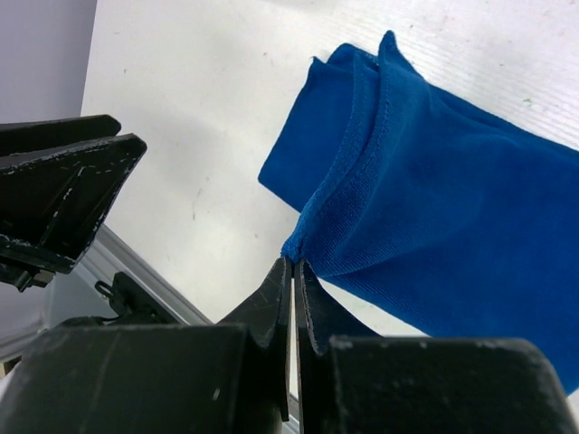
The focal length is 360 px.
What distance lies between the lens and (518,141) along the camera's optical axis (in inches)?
10.06

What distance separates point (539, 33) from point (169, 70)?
36.8 cm

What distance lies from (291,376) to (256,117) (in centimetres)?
31.7

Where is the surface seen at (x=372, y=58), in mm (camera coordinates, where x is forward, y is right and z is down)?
(295, 63, -137)

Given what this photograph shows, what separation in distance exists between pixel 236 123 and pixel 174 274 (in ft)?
0.75

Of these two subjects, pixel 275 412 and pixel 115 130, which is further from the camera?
pixel 115 130

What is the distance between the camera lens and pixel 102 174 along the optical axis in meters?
0.20

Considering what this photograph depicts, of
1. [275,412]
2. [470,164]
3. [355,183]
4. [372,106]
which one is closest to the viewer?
[275,412]

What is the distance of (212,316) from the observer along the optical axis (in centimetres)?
46.5

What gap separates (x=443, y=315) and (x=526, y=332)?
0.06 meters

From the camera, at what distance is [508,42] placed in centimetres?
25.2

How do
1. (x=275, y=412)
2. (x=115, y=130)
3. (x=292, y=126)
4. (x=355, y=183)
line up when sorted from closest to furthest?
(x=275, y=412) < (x=355, y=183) < (x=115, y=130) < (x=292, y=126)

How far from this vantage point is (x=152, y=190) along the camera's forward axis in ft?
1.56

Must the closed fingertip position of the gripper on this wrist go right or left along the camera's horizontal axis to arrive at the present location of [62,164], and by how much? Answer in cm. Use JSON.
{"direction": "left", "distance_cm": 11.9}

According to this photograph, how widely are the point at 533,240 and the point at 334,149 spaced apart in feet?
0.57

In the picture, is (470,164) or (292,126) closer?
(470,164)

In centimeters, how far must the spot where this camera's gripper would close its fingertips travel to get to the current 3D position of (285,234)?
23.3

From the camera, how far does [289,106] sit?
0.35 metres

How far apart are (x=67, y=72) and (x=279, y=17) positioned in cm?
36.8

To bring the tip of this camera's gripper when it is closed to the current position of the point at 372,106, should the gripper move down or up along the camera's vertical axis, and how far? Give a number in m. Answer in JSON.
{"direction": "up", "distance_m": 0.080}

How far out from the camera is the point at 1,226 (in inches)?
6.69

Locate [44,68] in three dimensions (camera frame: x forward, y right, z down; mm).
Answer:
(490, -352, -216)

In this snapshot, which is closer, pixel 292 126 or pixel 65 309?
pixel 292 126

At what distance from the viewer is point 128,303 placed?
21.00 inches

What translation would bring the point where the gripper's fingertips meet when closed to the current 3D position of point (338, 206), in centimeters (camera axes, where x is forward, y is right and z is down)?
(1.7, 2.1, -2.5)

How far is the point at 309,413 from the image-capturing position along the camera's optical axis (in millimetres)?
63

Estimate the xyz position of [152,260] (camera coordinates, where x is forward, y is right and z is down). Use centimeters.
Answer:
(50.6, -20.6, 5.4)
